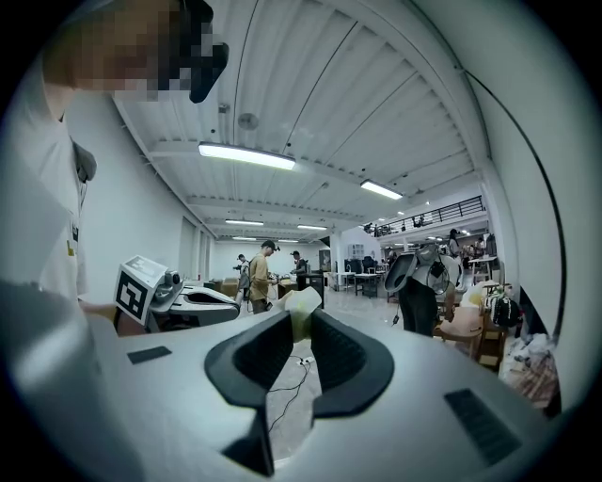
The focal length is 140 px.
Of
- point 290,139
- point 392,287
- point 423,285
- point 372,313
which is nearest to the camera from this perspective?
point 423,285

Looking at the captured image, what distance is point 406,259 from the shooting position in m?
1.236

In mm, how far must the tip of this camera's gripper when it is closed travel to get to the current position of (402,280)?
1528

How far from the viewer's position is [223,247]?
5092 millimetres

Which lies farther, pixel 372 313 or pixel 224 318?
pixel 372 313

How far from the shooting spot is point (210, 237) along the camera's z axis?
5.003 metres

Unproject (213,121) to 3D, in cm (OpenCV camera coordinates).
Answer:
(-109.6, -142.6, 127.2)

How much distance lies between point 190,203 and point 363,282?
6080 millimetres

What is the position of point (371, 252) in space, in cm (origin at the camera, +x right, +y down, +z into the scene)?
(275.6, 58.7, 535.7)

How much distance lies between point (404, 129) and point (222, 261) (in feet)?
20.424

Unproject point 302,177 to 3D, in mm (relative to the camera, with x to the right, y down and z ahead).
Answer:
(-1, -1200, 2672)

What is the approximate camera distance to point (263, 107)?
1.217 metres

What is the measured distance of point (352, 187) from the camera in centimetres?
305.6

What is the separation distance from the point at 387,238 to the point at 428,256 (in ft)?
15.779

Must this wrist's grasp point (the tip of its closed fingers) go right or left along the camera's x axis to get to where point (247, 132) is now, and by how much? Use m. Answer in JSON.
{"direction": "left", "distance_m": 0.707}

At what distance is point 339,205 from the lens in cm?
404.5

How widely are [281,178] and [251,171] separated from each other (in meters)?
0.597

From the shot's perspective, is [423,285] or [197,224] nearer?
[423,285]

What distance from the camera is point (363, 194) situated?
3.347 m

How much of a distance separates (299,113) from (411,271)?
2.038 metres

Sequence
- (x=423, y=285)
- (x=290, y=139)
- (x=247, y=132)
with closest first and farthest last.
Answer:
(x=423, y=285) < (x=247, y=132) < (x=290, y=139)

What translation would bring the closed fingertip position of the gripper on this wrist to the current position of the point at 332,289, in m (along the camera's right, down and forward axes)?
(1.260, 2.089, 5.547)

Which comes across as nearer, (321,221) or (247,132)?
(247,132)

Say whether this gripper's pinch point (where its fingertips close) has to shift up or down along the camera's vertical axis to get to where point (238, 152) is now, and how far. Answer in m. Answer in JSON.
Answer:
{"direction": "up", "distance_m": 1.067}

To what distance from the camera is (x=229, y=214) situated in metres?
4.402

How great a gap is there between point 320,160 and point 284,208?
78.40 inches

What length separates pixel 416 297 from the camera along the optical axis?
105.7cm
